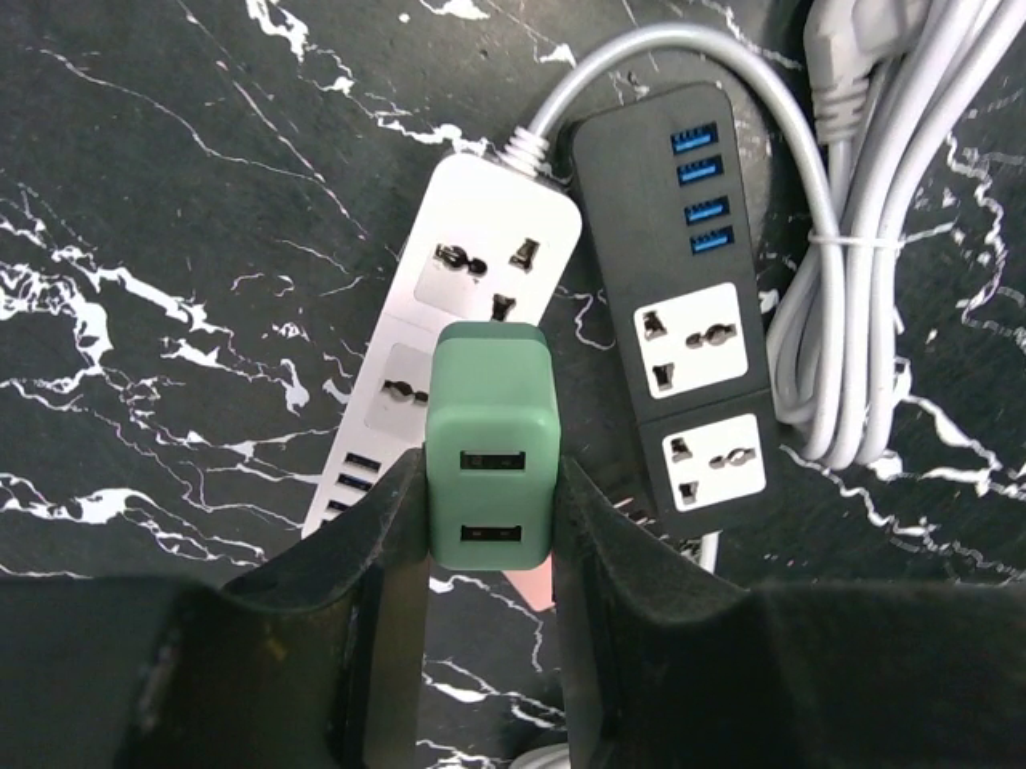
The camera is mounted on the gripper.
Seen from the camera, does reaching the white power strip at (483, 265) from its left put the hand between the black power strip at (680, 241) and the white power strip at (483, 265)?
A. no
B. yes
A
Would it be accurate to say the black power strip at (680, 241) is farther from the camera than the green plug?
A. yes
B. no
A
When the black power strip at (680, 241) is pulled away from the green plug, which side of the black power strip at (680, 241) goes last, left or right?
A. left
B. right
A
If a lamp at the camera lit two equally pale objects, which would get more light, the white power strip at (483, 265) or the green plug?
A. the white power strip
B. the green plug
B
